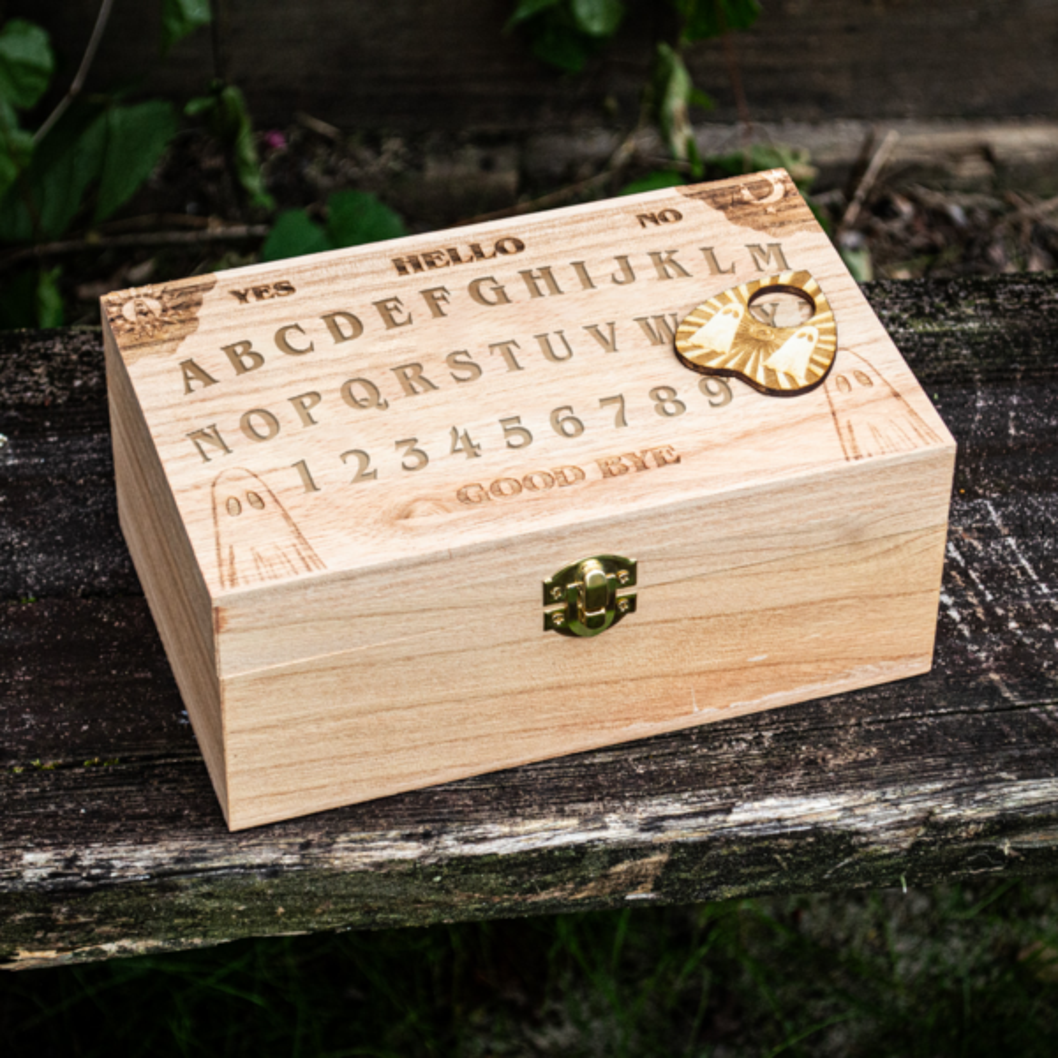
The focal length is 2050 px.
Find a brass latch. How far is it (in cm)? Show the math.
Location: (589, 595)
Edge pixels: (543, 623), (635, 568)
Size in pixels = √((635 - 543)² + (623 - 568)²) = 107 px
Real size ≈ 3.3 cm
Distance from the camera = focal length × real size / size in pixels = 2050 × 3.3 / 107 = 63.2 cm
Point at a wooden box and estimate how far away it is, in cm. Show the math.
Location: (521, 494)
Edge pixels: (133, 543), (944, 431)
Size in pixels = √((944 - 133)² + (543 - 431)²) = 819 px
Real size ≈ 26.1 cm
Distance from the camera = focal length × real size / size in pixels = 2050 × 26.1 / 819 = 65.3 cm
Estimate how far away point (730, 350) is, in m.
0.66
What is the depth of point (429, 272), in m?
0.69
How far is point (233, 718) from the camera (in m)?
0.63
